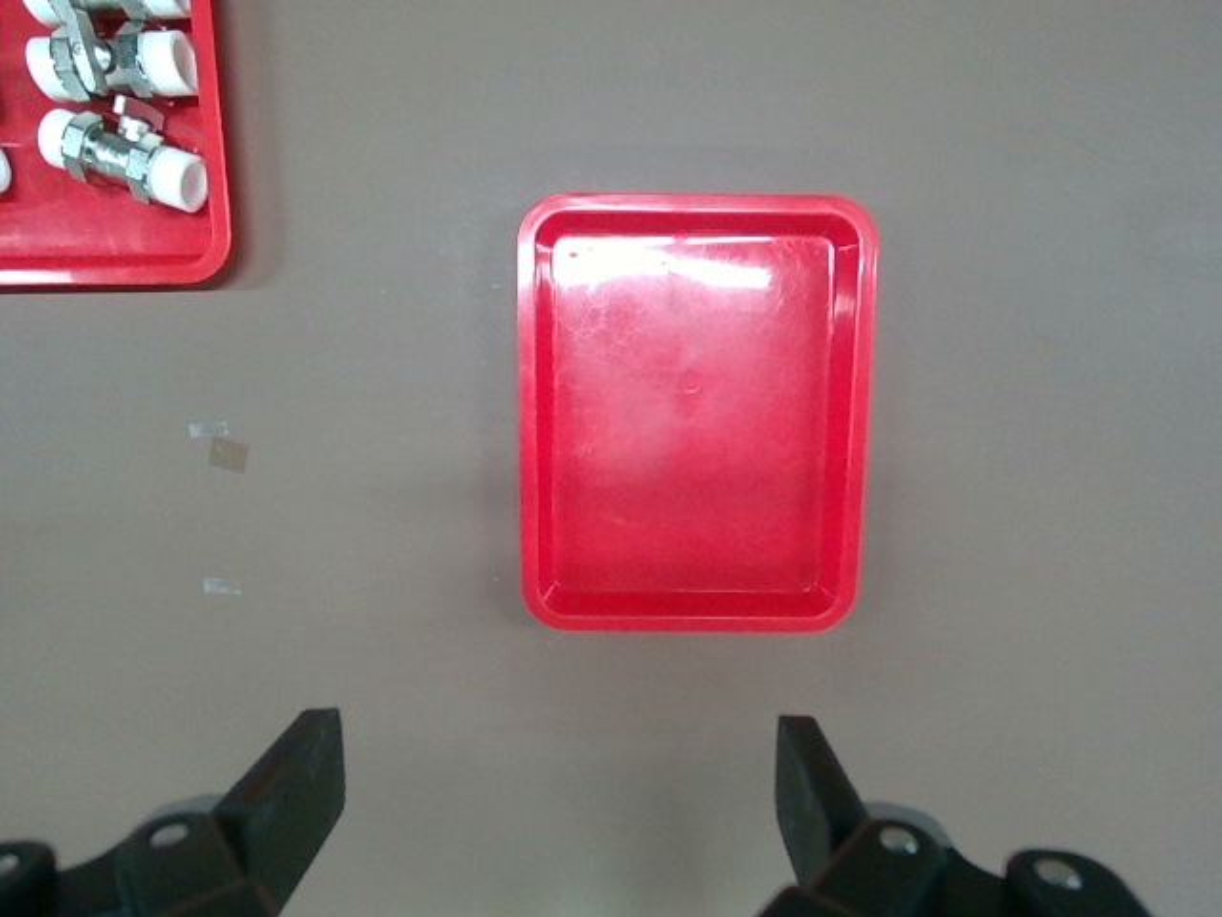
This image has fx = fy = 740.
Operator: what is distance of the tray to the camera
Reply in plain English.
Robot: From the viewpoint of this photo, the tray is 58.8 cm away.
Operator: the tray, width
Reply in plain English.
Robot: The width of the tray is 26.6 cm.
